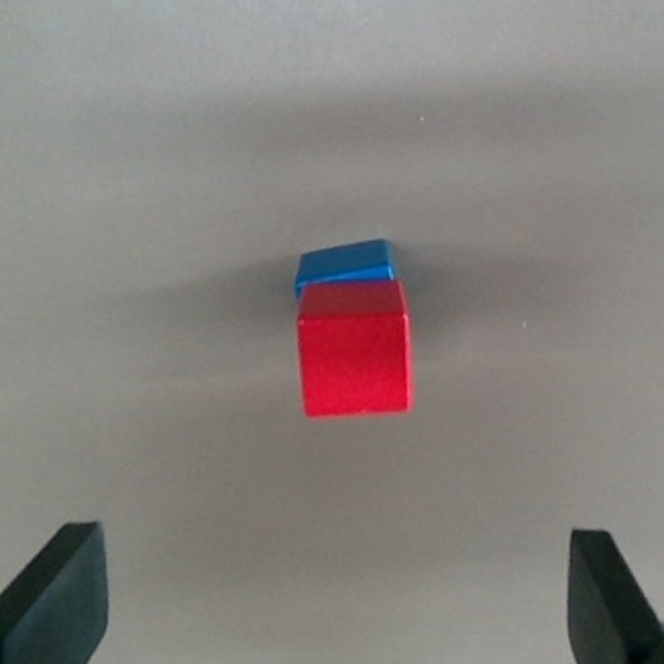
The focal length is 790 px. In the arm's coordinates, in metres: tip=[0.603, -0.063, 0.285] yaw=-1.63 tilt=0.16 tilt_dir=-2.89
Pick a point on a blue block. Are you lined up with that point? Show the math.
Blue block: pixel (347, 265)
Spot straight below the gripper: (346, 231)
Offset right in the image ≈ 0.000 m
Offset up in the image ≈ -0.010 m
Image right, in the arm's axes = (cos(yaw), sin(yaw)) = (cos(-1.63), sin(-1.63)) = (-0.059, -0.998)
Image up, in the arm's axes = (-sin(yaw), cos(yaw)) = (0.998, -0.059)
Move = offset right × image right + offset up × image up = 0.000 × (-0.059, -0.998) + (-0.010) × (0.998, -0.059) = (-0.010, 0.001) m
New position = tip + move = (0.603, -0.063) + (-0.010, 0.001) = (0.593, -0.062) m
Length of the move = √((-0.010)² + 0.001²) = 0.010 m
Lined up (within 0.02 m)? 0.010 < 0.02, so yes
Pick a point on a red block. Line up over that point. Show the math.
Red block: pixel (351, 345)
Spot straight below the gripper: (346, 231)
Offset right in the image ≈ 0.002 m
Offset up in the image ≈ -0.029 m
Image right, in the arm's axes = (cos(yaw), sin(yaw)) = (cos(-1.63), sin(-1.63)) = (-0.059, -0.998)
Image up, in the arm's axes = (-sin(yaw), cos(yaw)) = (0.998, -0.059)
Move = offset right × image right + offset up × image up = 0.002 × (-0.059, -0.998) + (-0.029) × (0.998, -0.059) = (-0.029, 0.000) m
New position = tip + move = (0.603, -0.063) + (-0.029, 0.000) = (0.574, -0.063) m
Length of the move = √((-0.029)² + 0.000²) = 0.029 m
Lined up before the move (within 0.02 m)? 0.029 ≥ 0.02, so no
